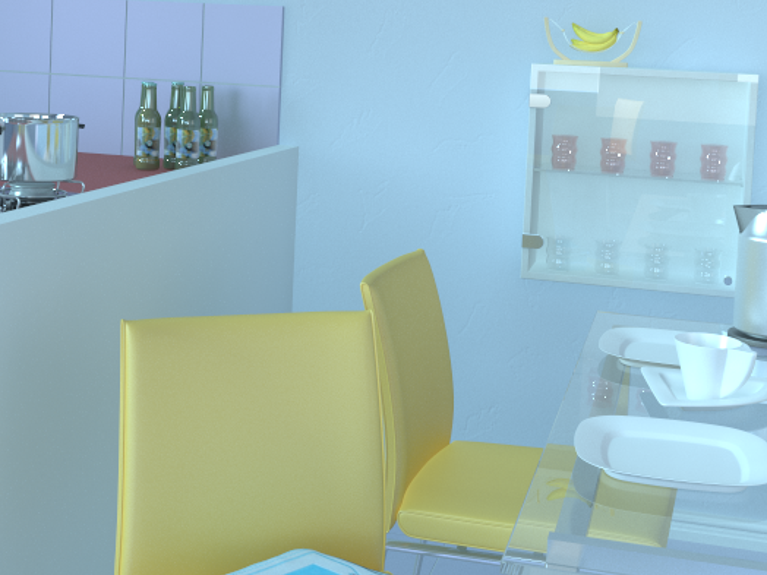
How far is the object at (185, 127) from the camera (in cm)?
281.9
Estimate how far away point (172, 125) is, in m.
2.843
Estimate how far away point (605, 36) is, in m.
2.700
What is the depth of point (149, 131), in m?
2.806
